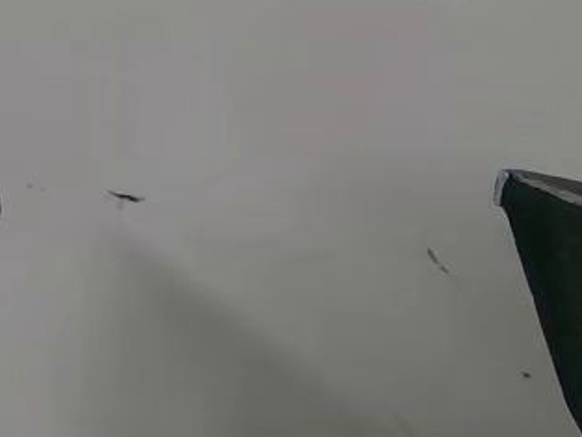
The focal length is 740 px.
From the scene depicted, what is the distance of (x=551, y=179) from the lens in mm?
102

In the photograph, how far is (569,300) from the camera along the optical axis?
0.09 meters

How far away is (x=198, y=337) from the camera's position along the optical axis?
13.9 centimetres

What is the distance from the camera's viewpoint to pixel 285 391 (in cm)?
13.4
